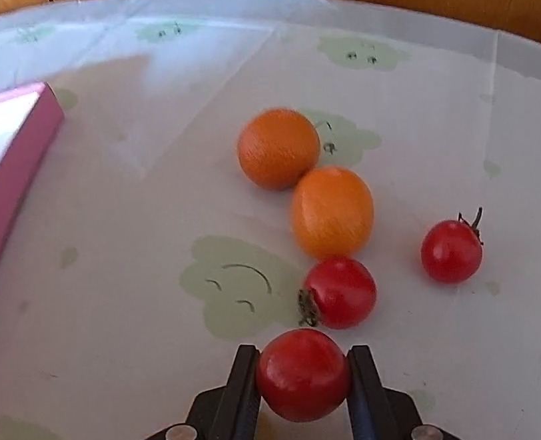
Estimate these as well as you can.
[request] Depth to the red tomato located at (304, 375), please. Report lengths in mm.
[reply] Approximately 101 millimetres.
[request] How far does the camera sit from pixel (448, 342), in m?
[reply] 0.147 metres, roughly.
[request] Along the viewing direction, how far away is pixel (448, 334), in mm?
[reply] It's 149 millimetres away.
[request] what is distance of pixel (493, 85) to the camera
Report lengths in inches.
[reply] Maybe 9.5 inches.
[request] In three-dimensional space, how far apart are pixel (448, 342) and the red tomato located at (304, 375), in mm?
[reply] Around 78 millimetres, point to point.
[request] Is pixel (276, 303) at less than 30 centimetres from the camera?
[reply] yes
